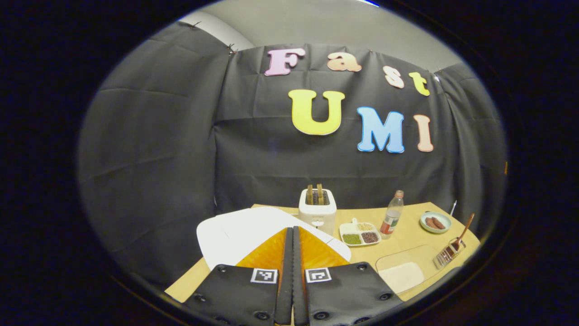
Question: need distance the surface at column 245, row 148 to the surface at column 352, row 228
I need it in inches. Answer in a sentence.
Answer: It's about 30.7 in.

Question: How far from the surface at column 395, row 198 is the surface at column 376, row 172? I need it in inches. Tell me briefly.
Answer: About 16.2 in, straight-line.

Question: Guess how far the surface at column 325, row 89 is from the lens. I need it in inches. Answer in a sentence.
Answer: I'd say 30.1 in.

